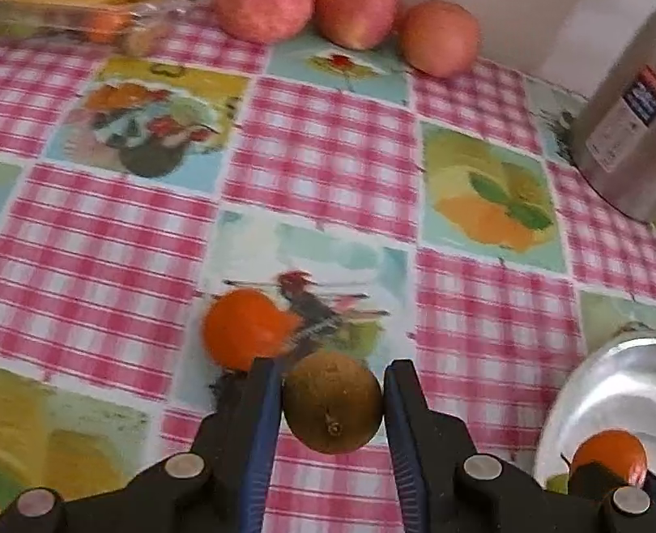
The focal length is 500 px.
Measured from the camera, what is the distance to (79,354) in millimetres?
221

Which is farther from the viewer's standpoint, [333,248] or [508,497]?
[333,248]

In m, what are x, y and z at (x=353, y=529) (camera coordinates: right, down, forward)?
(0.012, 0.124, 0.211)

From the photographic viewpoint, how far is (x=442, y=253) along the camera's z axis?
305 millimetres

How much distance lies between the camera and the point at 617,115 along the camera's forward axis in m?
0.344

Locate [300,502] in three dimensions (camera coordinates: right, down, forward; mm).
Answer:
(-12, 110, 213)

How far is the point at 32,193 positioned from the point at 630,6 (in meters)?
0.538

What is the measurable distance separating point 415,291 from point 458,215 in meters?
0.071

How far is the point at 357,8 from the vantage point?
0.361 meters

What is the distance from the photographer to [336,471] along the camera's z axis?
224mm

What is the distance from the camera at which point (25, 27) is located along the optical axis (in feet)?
0.998

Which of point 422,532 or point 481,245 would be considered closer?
point 422,532

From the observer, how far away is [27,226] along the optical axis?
0.246 meters

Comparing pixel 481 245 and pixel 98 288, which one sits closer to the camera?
pixel 98 288

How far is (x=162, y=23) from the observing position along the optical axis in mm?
333

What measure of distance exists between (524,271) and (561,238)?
5.4 centimetres

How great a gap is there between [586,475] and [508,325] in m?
0.145
